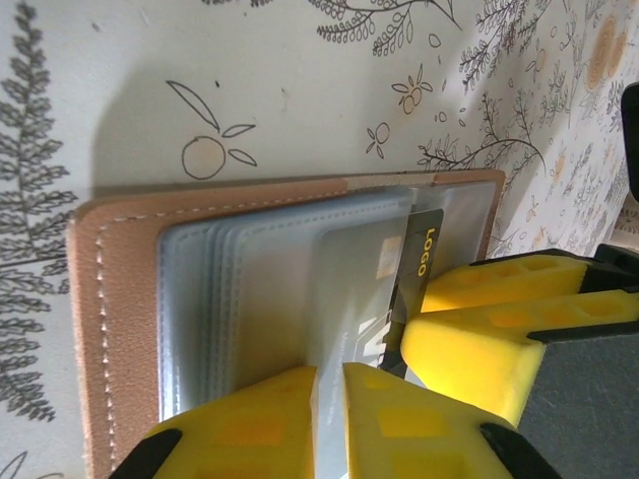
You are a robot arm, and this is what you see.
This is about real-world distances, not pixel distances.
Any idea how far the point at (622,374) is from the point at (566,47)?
0.159 m
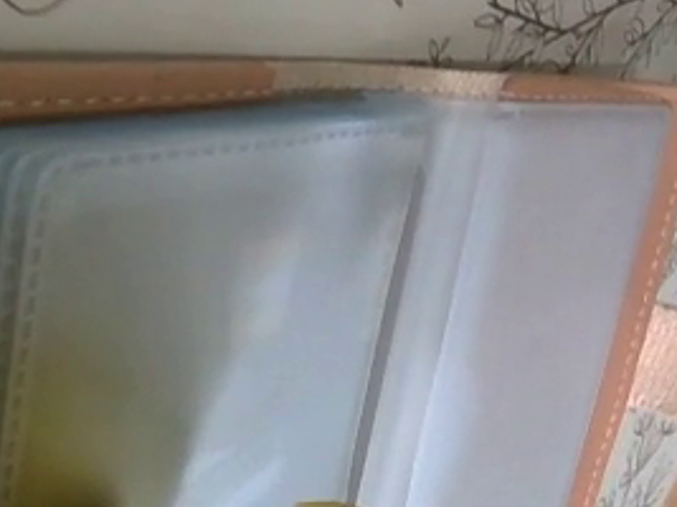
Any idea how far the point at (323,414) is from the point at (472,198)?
0.034 m
